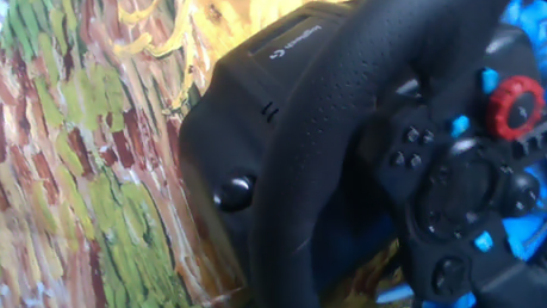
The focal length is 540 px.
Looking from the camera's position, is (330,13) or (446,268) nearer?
(446,268)

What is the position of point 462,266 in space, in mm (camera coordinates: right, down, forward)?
(119, 71, 330)

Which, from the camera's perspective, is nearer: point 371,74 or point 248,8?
point 371,74

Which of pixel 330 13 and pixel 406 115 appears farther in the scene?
pixel 330 13

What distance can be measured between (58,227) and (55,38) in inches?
6.80

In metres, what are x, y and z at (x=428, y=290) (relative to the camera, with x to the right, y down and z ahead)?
(0.097, 0.085, 0.329)

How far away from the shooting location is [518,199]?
1.079 feet

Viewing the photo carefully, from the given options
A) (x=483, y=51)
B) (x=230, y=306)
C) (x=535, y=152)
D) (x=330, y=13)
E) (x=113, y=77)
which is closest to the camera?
(x=483, y=51)

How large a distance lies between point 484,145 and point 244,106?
0.515ft

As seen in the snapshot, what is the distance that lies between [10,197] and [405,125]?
34.7 cm

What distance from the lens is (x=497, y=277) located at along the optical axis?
34.7cm

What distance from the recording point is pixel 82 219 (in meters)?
0.462

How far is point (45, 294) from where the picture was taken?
1.467 ft

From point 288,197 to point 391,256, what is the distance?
23.2 cm

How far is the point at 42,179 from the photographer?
46.6 cm

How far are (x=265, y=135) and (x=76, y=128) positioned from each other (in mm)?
219

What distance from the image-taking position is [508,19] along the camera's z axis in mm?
505

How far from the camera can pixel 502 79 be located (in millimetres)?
285

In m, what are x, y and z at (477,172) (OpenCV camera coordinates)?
(0.117, 0.011, 0.304)

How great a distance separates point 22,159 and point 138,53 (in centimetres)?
13.5

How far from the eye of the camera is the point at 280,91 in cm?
35.0

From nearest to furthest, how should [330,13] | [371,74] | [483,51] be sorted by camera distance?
1. [371,74]
2. [483,51]
3. [330,13]

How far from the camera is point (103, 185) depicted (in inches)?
18.51
